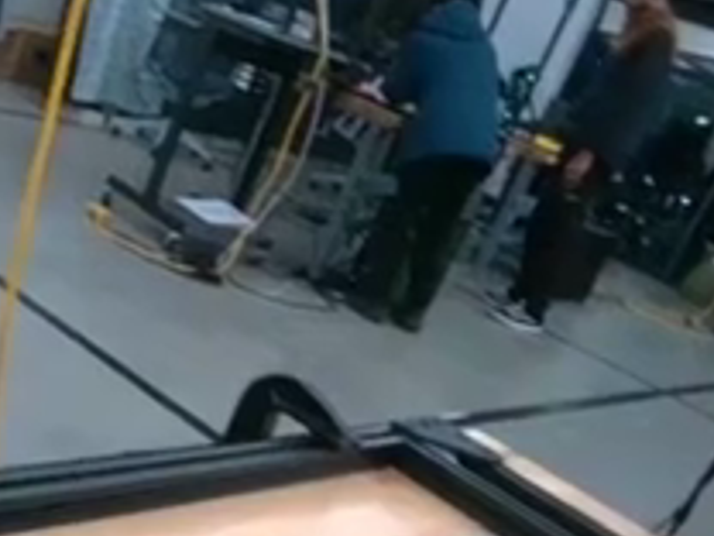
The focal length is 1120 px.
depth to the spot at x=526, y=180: 573 centimetres
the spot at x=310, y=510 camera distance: 63 centimetres
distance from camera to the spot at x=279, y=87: 477 centimetres
